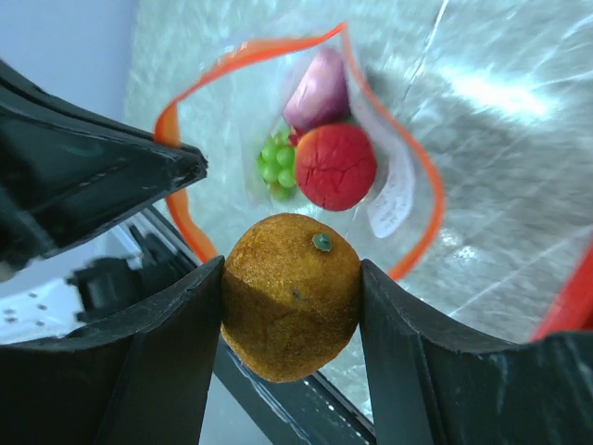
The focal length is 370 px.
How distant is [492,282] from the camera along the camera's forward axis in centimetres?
27.8

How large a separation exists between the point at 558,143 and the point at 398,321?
0.758 feet

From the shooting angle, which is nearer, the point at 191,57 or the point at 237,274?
the point at 237,274

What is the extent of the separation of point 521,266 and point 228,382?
1.343 feet

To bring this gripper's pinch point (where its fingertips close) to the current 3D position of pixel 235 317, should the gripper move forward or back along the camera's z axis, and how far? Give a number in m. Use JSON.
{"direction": "back", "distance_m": 0.021}

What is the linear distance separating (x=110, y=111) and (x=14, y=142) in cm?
57.5

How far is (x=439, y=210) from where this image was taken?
11.70 inches

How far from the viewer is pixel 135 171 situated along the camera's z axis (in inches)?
6.98

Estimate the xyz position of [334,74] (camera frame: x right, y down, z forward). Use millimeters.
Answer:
(24, -118, 293)

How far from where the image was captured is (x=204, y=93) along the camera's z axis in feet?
1.607

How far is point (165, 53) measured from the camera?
0.543 metres

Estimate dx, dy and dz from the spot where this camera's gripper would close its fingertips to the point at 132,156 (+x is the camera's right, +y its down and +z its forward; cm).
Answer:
(-7.7, -4.9, 2.5)

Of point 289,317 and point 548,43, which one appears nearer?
point 289,317

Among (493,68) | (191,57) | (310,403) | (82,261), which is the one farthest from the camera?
(82,261)

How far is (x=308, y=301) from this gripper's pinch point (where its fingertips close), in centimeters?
3.2

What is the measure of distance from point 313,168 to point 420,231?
0.364 feet

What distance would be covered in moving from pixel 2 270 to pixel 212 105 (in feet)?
1.227

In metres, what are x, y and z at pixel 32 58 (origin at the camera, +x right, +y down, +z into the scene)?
(-0.407, -0.243, 0.541)

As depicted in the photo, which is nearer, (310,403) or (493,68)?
(493,68)

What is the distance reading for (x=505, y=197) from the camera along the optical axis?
10.49 inches

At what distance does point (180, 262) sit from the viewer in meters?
0.554

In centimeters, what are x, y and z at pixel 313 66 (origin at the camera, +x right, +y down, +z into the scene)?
(0.8, -12.7, 29.8)

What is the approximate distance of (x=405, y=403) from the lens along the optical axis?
76 mm

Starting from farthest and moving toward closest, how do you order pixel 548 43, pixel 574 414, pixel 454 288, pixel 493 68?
pixel 454 288 → pixel 493 68 → pixel 548 43 → pixel 574 414

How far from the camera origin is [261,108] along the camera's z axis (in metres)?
0.421

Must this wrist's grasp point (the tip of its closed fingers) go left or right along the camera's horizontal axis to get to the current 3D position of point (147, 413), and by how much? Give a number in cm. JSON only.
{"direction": "left", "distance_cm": 2.7}

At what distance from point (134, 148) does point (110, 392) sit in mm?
137
